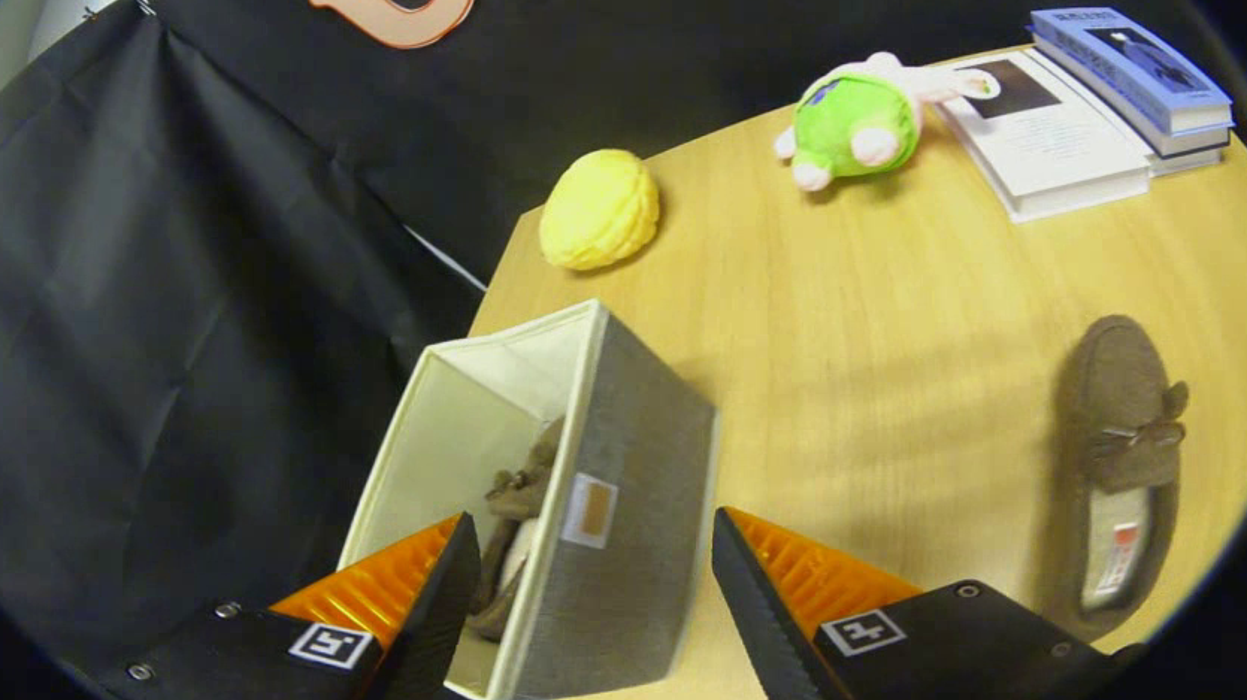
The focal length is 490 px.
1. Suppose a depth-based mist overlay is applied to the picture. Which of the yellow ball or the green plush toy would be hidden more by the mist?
The yellow ball
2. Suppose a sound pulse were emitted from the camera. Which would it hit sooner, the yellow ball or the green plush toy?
The green plush toy
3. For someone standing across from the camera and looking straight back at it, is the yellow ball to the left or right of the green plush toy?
Right
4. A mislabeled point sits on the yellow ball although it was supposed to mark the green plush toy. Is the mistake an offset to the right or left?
Left
